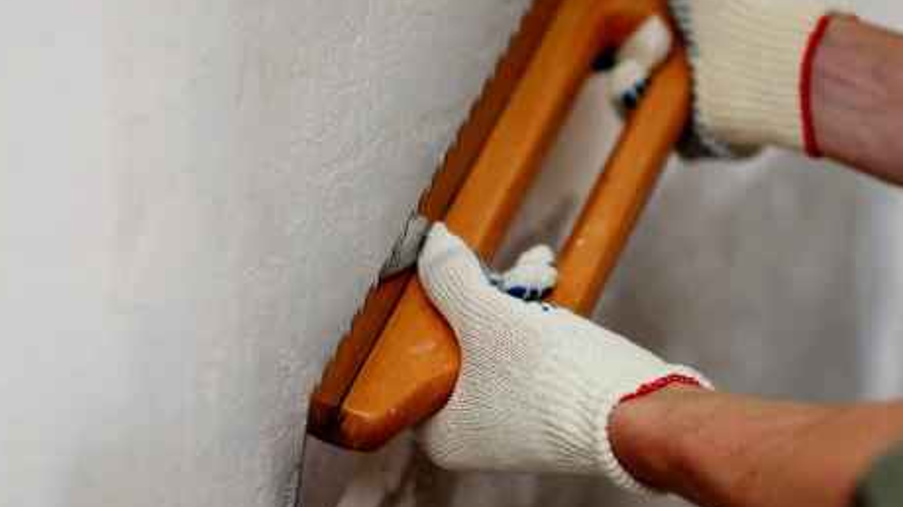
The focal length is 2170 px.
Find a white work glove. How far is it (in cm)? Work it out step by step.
Position in the image: (529, 376)
Edges: (421, 280), (646, 490)
Apparent size = sqrt((646 - 421)^2 + (490 - 280)^2) = 308 px
True size ≈ 16.8 cm
Distance = focal length * true size / apparent size = 2170 * 16.8 / 308 = 118.4 cm
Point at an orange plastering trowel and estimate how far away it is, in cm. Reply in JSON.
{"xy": [491, 193], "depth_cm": 125.5}
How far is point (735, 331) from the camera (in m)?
1.753
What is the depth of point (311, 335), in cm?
117.0
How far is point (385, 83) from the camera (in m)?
1.193
